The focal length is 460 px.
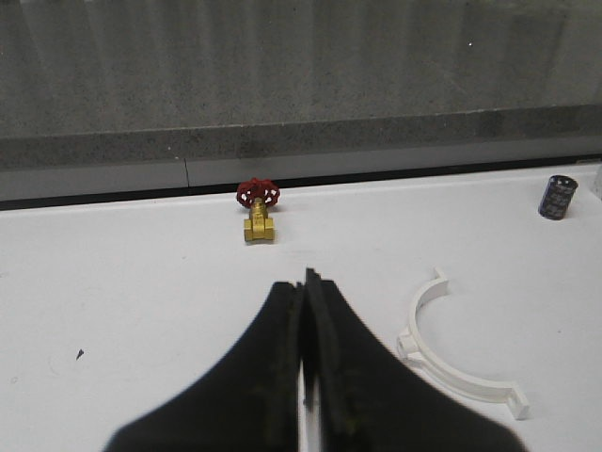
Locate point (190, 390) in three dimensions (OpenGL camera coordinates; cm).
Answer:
(-1.7, -2.8, -7.0)

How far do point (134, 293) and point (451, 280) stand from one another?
0.32m

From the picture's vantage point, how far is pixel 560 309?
0.44 metres

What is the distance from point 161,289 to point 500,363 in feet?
1.06

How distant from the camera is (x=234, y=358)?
0.269 feet

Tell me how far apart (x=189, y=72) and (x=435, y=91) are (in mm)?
351

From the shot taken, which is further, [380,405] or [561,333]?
[561,333]

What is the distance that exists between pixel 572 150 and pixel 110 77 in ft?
2.15

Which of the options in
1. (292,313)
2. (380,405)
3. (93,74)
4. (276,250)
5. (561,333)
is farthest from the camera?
(93,74)

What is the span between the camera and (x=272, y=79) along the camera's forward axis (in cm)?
65.9

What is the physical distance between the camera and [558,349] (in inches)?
15.94

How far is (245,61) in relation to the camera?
717 mm

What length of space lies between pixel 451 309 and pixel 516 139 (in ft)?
0.95

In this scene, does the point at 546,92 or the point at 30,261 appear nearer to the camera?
the point at 30,261

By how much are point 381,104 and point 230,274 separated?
284 mm

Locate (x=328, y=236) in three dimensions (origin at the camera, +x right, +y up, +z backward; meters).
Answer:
(0.031, -0.036, -0.531)

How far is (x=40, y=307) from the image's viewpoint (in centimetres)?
44.8

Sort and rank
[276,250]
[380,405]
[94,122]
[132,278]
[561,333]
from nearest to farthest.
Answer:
1. [380,405]
2. [561,333]
3. [132,278]
4. [276,250]
5. [94,122]

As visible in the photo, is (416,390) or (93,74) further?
(93,74)

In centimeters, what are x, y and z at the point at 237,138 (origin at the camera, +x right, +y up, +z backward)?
(-7.7, 7.9, -55.3)

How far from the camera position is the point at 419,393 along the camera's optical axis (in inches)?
2.78

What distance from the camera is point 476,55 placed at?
72.8 centimetres

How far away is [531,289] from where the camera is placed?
46.2 cm
